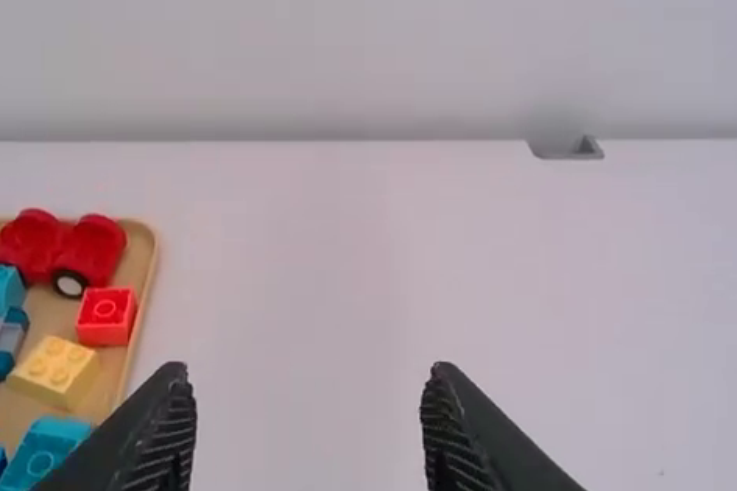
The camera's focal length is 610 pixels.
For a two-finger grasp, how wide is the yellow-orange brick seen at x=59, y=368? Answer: Close to 4.2 cm.
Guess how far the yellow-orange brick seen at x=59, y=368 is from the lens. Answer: I'd say 35.8 cm.
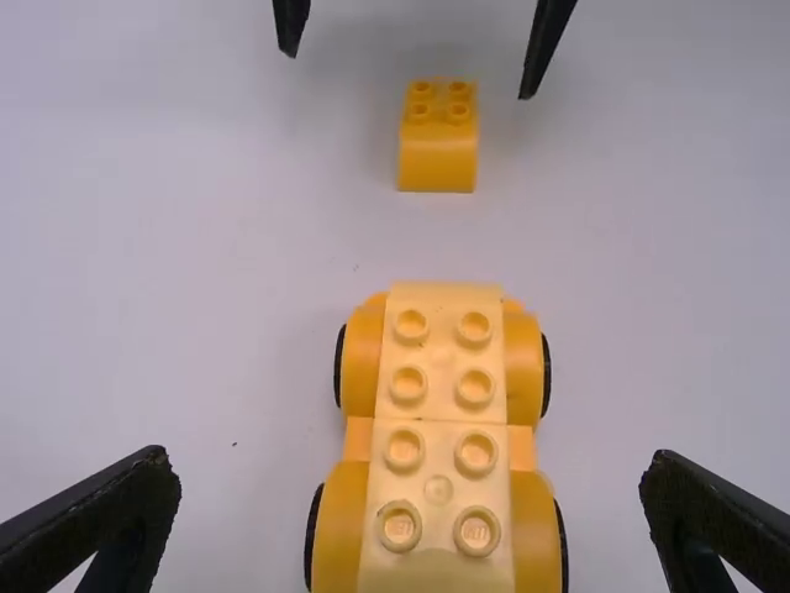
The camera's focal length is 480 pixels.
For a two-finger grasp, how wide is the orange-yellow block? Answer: Close to 3.1 cm.
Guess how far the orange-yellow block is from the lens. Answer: I'd say 19.5 cm.
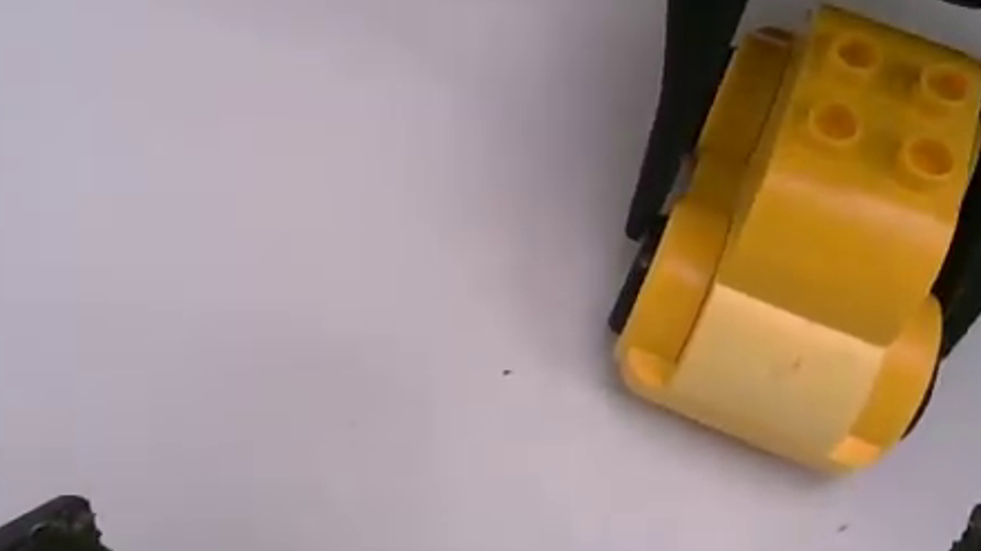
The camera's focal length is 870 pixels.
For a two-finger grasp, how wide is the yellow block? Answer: Close to 4.9 cm.
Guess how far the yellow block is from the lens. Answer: I'd say 15.6 cm.
